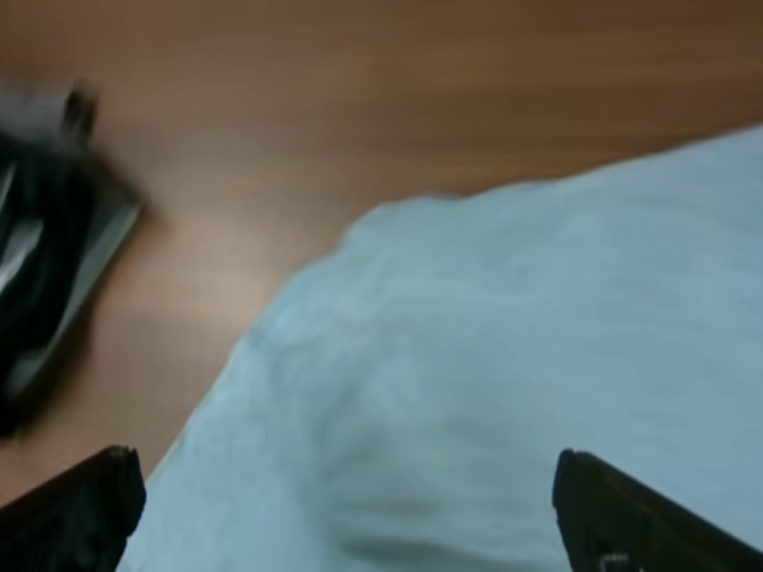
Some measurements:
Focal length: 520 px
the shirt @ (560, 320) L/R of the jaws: right
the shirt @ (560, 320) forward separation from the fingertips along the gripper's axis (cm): 21.3
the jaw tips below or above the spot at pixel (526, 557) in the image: above
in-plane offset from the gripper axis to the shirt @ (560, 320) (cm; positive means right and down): [13.1, 8.3]
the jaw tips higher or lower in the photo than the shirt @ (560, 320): lower
